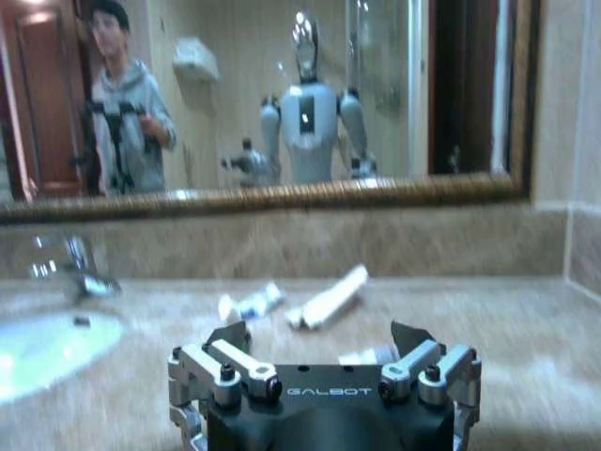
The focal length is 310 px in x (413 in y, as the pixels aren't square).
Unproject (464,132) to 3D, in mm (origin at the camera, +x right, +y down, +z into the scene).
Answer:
(814, -374, 1540)

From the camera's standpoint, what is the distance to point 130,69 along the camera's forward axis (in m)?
1.636

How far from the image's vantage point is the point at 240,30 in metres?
2.920

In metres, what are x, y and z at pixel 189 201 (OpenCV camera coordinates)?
(-0.277, -0.055, 0.746)

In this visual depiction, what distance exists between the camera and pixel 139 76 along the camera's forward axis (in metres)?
1.651

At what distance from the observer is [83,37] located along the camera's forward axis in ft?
6.436

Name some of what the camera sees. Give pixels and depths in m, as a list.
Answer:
- tube (253, 303): 0.633 m

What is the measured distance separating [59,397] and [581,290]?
91.0 centimetres

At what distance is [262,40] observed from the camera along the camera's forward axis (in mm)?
2901

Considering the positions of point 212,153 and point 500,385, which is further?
point 212,153

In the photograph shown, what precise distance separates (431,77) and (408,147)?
62.9 centimetres

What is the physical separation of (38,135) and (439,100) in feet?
8.345

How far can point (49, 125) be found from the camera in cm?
203.3

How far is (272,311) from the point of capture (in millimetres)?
619

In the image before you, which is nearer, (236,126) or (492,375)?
(492,375)

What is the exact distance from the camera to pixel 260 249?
75.2 centimetres

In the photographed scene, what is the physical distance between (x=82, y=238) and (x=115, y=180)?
1035 mm

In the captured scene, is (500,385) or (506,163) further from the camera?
(506,163)
